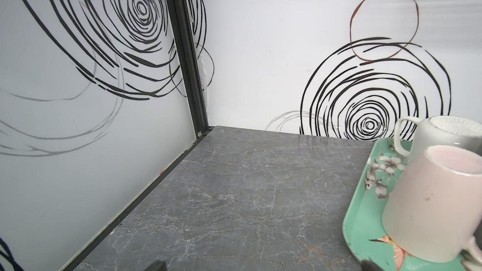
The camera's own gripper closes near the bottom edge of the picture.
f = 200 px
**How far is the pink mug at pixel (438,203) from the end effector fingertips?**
20 centimeters

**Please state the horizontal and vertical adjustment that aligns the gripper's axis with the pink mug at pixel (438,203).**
right by 17 centimeters / down by 4 centimeters

